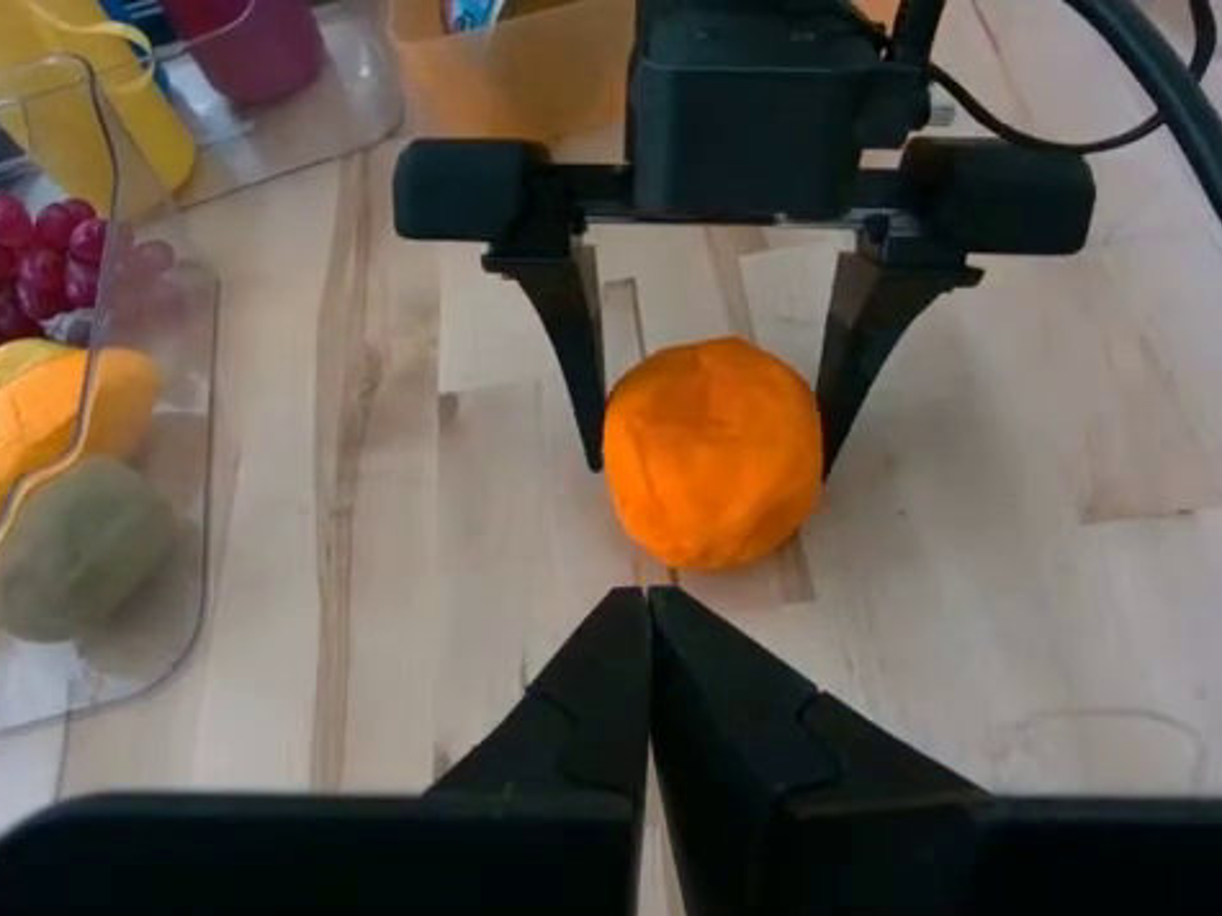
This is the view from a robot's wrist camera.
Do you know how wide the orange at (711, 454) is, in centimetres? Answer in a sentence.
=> From the image, the width of the orange at (711, 454) is estimated at 6.6 cm.
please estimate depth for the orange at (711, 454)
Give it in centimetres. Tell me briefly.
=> The scene depth at the orange at (711, 454) is 24.6 cm.
